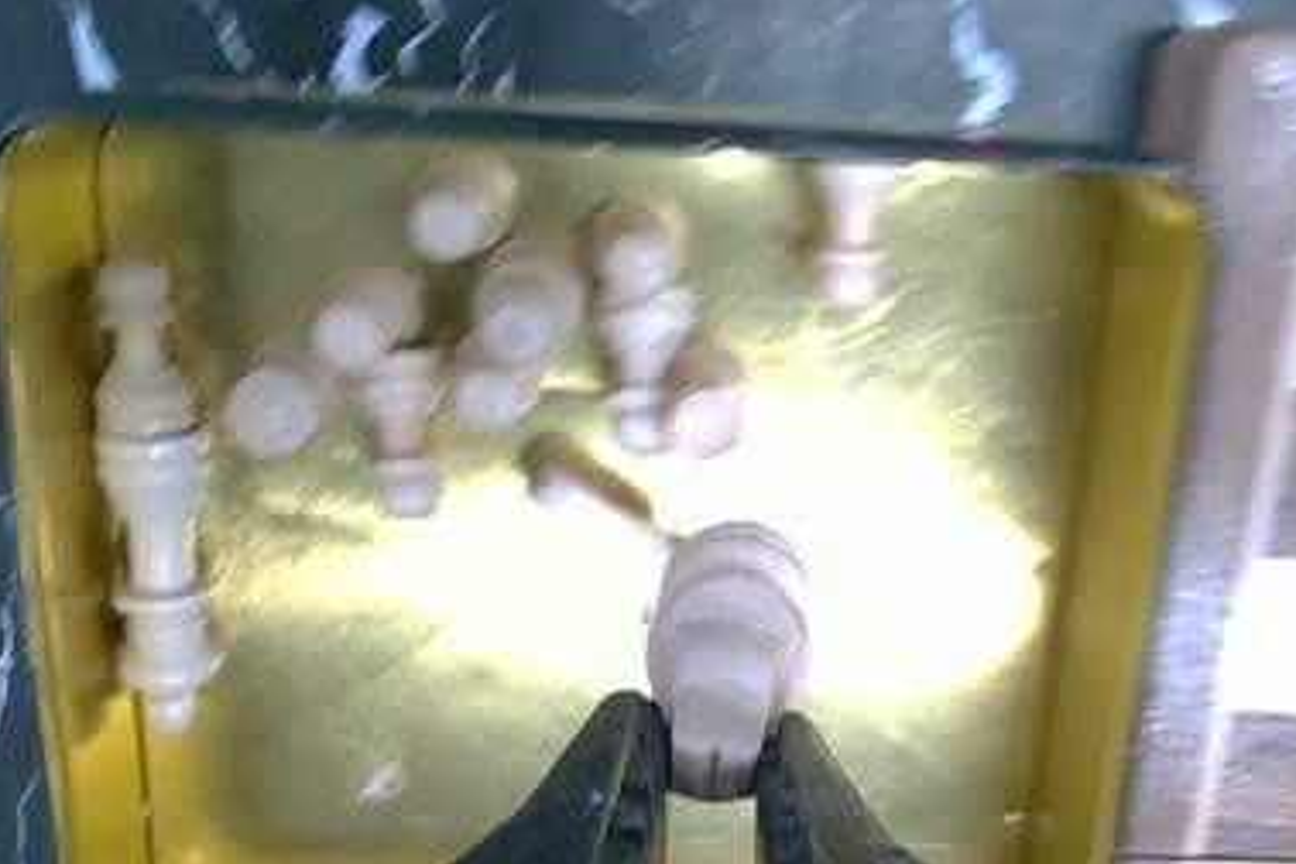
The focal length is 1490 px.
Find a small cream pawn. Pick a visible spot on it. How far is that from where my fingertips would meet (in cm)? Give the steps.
Where the fingertips would meet: at (707, 733), depth ≈ 14.9 cm
Small cream pawn: at (852, 269), depth ≈ 23.3 cm
Ahead = object depth - fingertip depth = 23.3 - 14.9 = 8.4 cm
Right of the fingertips ≈ 2.1 cm
Down from the fingertips ≈ -6.3 cm
Distance = √(ahead² + right² + down²) = √(8.4² + 2.1² + (-6.3)²) = 10.7 cm
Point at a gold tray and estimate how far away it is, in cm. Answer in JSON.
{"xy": [965, 413], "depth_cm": 26.3}
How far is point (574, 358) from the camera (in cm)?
25.4
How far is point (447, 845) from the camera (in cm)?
28.4
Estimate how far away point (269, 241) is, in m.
0.25
